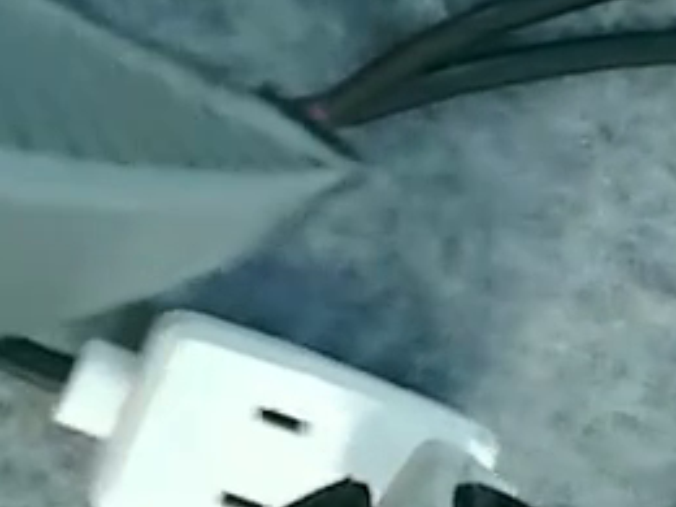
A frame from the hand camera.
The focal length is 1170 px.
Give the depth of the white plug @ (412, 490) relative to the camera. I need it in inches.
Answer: 5.1 in
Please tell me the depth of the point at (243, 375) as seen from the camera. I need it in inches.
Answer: 6.3 in
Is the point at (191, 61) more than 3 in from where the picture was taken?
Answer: Yes
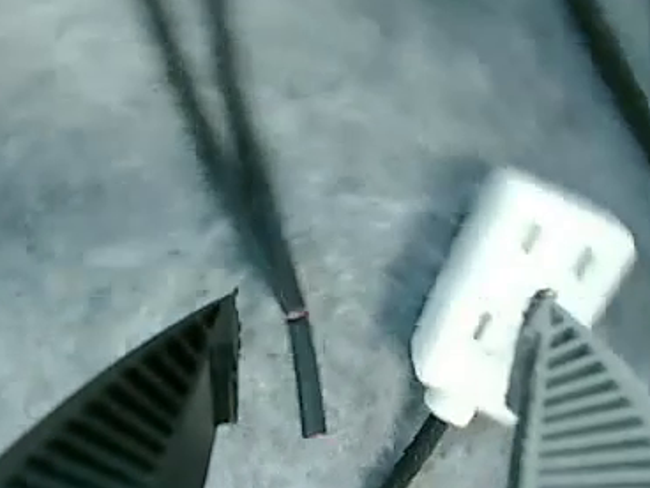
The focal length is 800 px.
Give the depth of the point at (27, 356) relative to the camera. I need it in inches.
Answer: 8.9 in
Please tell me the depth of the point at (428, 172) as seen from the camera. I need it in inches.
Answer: 7.6 in
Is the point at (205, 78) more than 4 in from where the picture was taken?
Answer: Yes
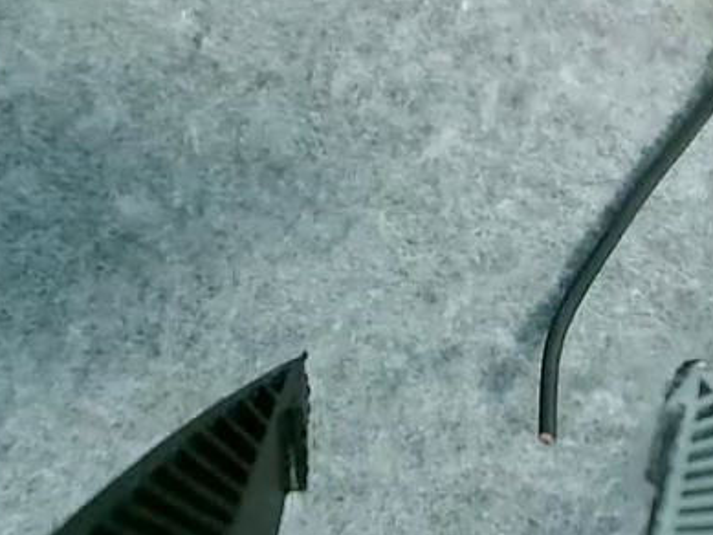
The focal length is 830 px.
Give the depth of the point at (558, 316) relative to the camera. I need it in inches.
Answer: 9.1 in
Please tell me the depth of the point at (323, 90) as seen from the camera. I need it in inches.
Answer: 11.1 in
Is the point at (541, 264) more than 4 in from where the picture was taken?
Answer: Yes
